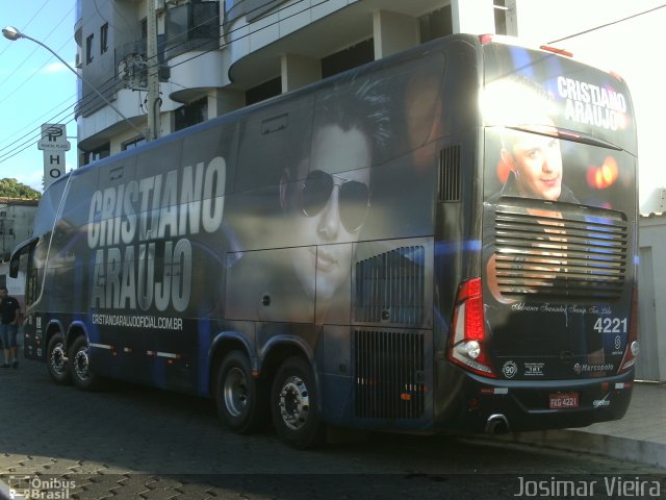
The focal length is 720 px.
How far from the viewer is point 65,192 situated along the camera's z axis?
13227 mm

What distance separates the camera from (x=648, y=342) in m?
11.0

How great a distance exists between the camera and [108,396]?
12.2 m

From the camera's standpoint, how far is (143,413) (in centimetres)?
1052

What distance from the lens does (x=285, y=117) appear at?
8195 millimetres

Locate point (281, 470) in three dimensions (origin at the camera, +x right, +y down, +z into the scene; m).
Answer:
(-0.49, 2.10, 6.90)

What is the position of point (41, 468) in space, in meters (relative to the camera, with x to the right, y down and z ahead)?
(-2.80, 2.09, 6.94)

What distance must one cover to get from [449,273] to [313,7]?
452 inches

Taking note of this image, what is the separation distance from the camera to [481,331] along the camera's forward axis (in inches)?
242

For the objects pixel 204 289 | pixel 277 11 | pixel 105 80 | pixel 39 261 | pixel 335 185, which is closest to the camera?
pixel 335 185

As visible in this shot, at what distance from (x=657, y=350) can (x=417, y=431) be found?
19.8 ft

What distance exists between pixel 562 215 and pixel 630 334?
1.59m

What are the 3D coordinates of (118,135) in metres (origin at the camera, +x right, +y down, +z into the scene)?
(-8.43, -4.47, 28.36)

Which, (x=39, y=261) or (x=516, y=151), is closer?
(x=516, y=151)

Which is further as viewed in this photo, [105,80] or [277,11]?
[105,80]

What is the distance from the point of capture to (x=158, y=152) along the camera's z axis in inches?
411

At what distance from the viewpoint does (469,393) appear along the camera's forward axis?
239 inches

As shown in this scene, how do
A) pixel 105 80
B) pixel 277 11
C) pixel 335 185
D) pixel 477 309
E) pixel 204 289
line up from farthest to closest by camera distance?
pixel 105 80 → pixel 277 11 → pixel 204 289 → pixel 335 185 → pixel 477 309

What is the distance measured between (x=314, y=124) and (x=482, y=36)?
2.10 m

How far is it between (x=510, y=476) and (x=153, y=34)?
585 inches

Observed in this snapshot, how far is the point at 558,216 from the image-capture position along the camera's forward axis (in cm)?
663

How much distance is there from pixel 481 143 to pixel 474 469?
3113 millimetres

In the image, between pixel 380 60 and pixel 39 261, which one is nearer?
pixel 380 60
